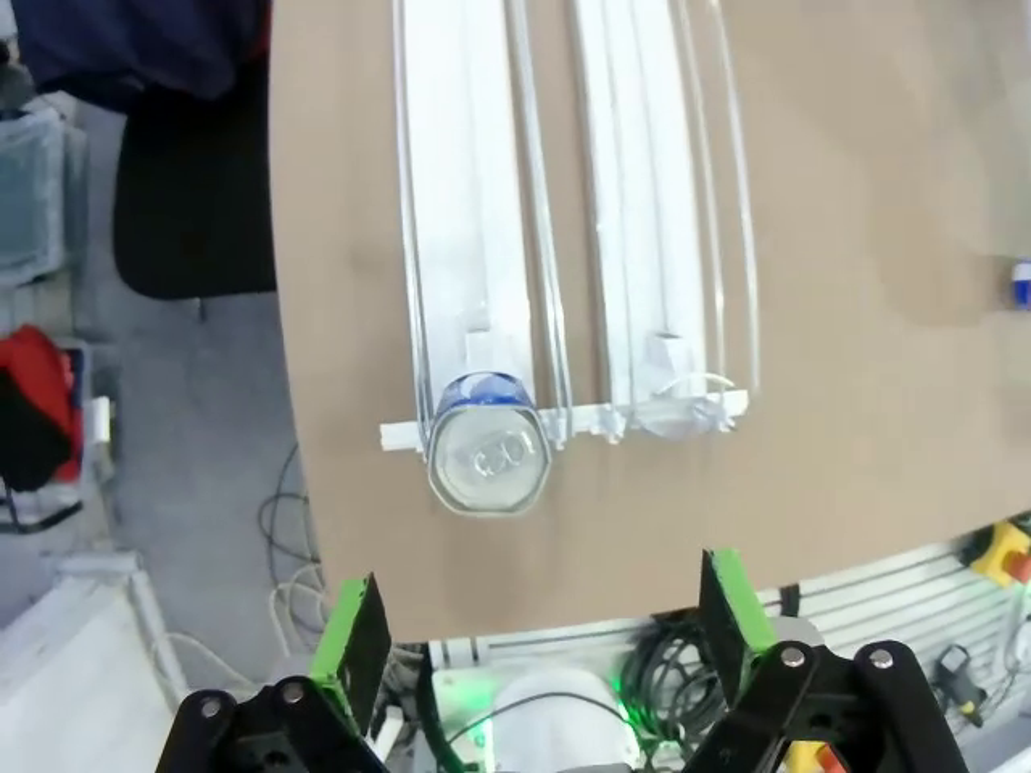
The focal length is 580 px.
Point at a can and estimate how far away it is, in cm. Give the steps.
Position in the image: (488, 459)
Endpoints: (429, 443), (548, 443)
Apparent size = 548 − 429 = 119 px
Actual size ≈ 4.9 cm
Depth = focal length × actual size / apparent size = 580 × 4.9 / 119 = 23.9 cm
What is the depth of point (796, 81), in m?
0.35
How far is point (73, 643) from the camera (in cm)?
99.4
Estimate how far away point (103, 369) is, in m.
1.20
